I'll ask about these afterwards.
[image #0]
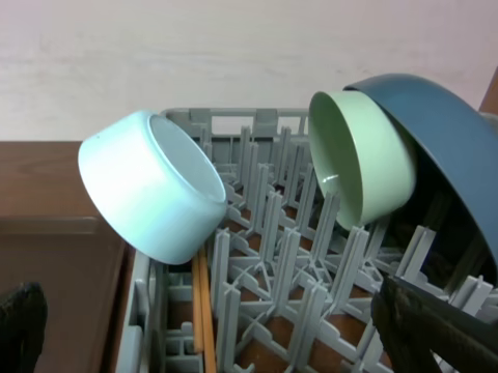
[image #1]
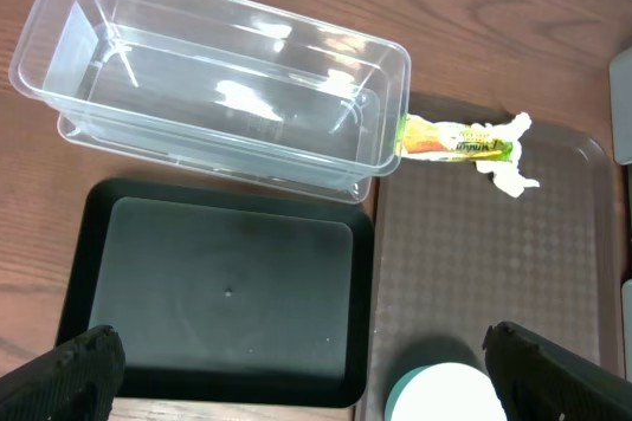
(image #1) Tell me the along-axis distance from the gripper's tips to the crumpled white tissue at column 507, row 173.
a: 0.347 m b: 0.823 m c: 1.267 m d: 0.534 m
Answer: a
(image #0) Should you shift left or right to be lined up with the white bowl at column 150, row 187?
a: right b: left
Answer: b
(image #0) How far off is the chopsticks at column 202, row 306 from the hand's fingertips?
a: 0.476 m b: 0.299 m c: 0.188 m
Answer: c
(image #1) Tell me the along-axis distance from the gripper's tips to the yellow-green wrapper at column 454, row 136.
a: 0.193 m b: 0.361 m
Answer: b
